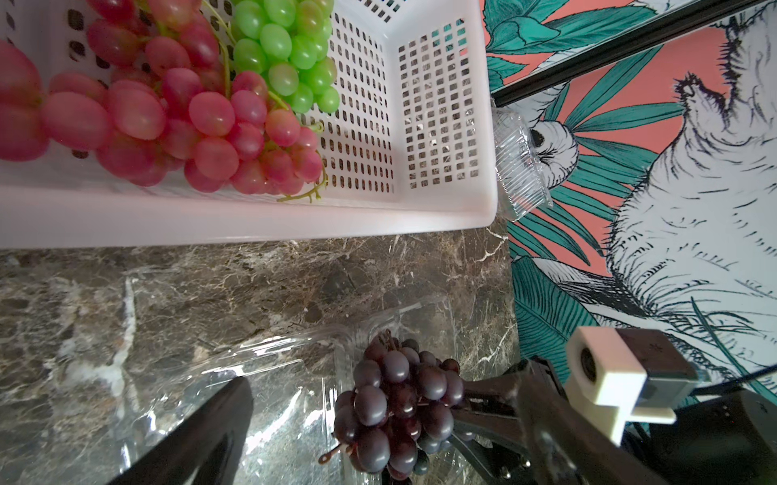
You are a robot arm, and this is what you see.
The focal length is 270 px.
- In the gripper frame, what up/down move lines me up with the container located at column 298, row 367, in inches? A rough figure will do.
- down by 4 inches
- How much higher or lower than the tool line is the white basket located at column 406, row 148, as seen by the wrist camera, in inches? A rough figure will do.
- up by 1 inch
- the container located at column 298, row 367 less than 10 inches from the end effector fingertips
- yes
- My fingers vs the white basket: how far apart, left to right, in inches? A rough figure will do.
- right by 1 inch
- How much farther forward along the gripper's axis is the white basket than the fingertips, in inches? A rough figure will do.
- about 11 inches
